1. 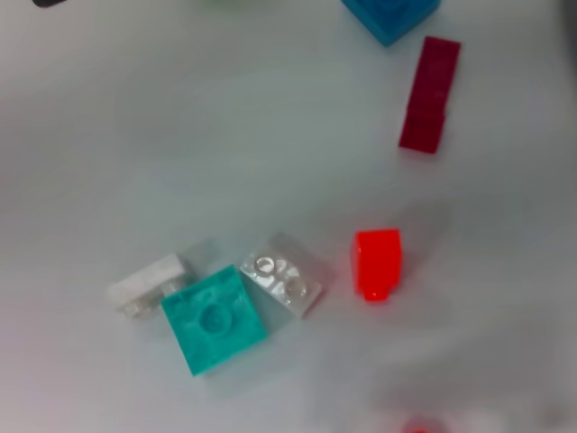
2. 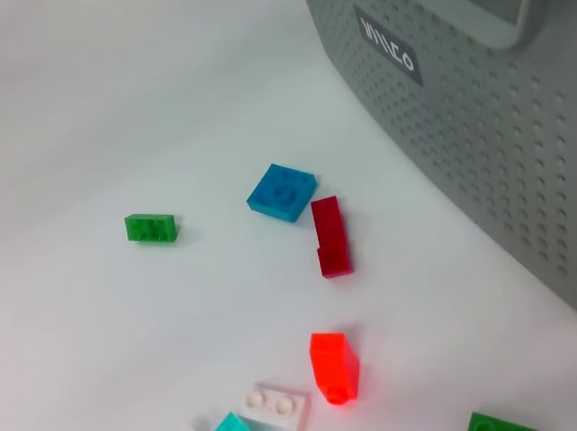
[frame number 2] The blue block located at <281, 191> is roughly 34 millimeters across.
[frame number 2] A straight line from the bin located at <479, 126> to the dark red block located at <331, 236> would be 126 millimeters long.
